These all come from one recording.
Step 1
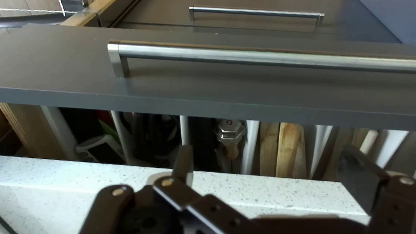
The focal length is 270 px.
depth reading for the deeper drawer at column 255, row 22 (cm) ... 71.2
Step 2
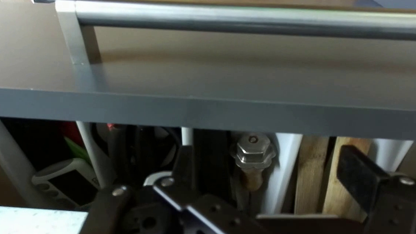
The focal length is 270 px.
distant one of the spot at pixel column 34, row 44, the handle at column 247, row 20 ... spot at pixel column 34, row 44
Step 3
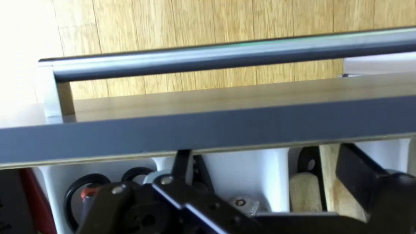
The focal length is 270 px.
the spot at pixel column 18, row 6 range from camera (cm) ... 97.1
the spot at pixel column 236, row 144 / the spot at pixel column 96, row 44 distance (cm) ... 98.0
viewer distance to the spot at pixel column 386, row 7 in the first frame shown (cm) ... 69.6
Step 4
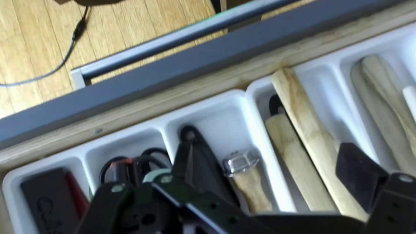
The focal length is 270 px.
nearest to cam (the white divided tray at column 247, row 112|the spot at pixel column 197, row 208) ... spot at pixel column 197, row 208
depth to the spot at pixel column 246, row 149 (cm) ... 28.7
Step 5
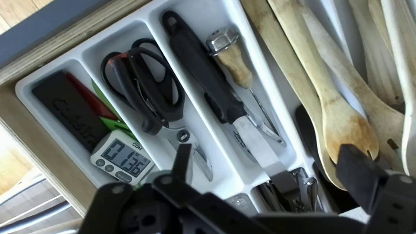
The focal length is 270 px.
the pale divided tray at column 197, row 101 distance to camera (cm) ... 33.0
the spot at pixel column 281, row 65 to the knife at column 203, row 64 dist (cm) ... 9.4
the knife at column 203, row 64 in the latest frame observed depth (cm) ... 31.9
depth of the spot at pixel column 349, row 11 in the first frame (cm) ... 79.1
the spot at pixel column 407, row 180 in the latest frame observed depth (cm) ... 11.2
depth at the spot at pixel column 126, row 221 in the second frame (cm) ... 9.7
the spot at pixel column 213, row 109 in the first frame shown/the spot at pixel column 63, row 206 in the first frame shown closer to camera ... spot at pixel column 213, row 109 in the first frame shown
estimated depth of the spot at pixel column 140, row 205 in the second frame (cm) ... 11.0
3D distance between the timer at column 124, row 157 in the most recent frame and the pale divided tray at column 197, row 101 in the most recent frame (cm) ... 13.4
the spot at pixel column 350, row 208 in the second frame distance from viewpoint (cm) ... 24.4
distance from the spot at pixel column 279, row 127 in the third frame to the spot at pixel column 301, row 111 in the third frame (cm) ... 1.4
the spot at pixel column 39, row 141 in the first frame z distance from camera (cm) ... 36.9
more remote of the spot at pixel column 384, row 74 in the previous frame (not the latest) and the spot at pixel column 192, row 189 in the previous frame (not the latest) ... spot at pixel column 384, row 74 in the previous frame (not the latest)
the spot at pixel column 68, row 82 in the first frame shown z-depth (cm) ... 27.4
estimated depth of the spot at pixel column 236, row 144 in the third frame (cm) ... 13.9
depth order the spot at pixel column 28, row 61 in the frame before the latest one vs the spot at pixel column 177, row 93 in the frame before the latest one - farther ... spot at pixel column 28, row 61 in the frame before the latest one
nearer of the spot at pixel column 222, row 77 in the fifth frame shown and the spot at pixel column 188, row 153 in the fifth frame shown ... spot at pixel column 188, row 153 in the fifth frame shown
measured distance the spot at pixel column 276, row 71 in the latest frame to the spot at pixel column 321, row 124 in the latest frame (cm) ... 8.7
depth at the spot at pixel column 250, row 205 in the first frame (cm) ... 27.0
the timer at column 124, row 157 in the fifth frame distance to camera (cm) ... 37.2
